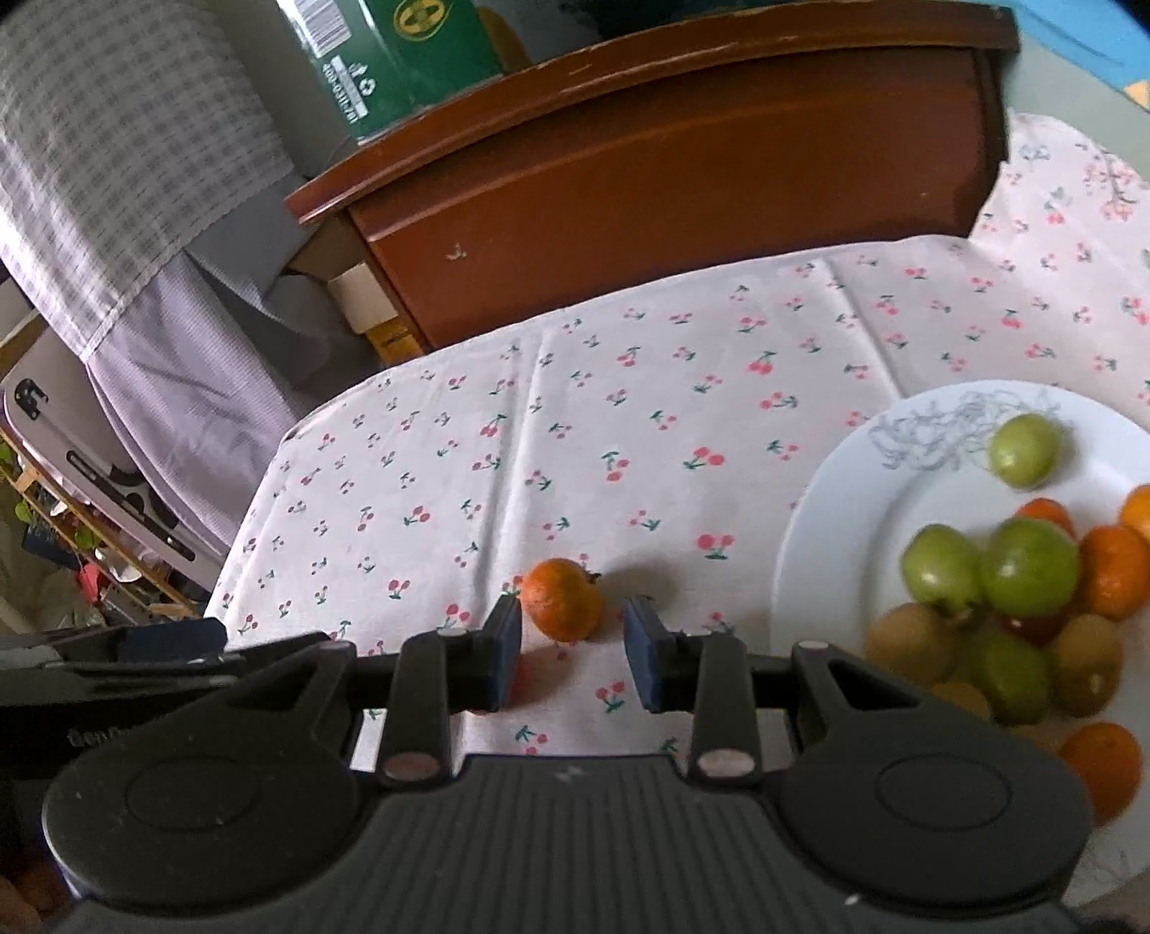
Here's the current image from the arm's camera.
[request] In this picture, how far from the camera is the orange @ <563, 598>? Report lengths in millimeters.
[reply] 190 mm.
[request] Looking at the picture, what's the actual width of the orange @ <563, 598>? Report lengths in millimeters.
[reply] 34 mm.
